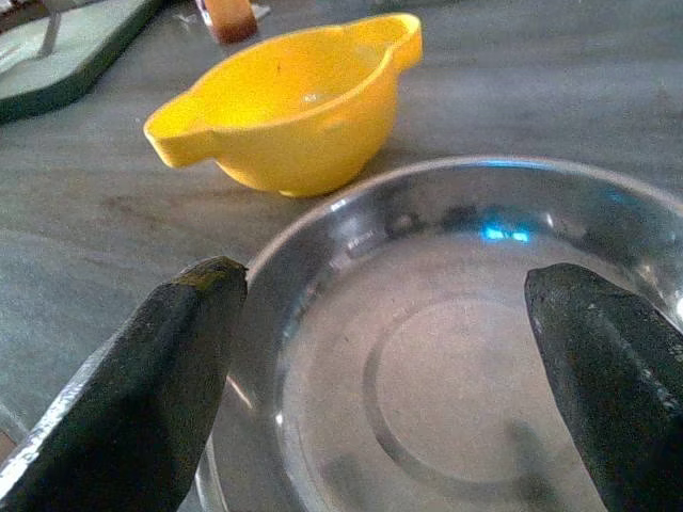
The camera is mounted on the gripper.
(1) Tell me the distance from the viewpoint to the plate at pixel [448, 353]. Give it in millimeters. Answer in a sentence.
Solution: The distance from the camera to the plate at pixel [448, 353] is 143 millimeters.
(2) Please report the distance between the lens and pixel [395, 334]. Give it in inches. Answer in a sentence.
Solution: Measured from the camera, pixel [395, 334] is 6.0 inches away.
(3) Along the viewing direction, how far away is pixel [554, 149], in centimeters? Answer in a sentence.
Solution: Pixel [554, 149] lies at roughly 20.4 centimeters from the camera.
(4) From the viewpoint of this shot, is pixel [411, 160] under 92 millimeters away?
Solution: no
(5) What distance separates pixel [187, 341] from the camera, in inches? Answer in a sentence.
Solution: The z-distance from the camera to pixel [187, 341] is 2.7 inches.
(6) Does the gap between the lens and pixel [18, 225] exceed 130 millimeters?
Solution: yes
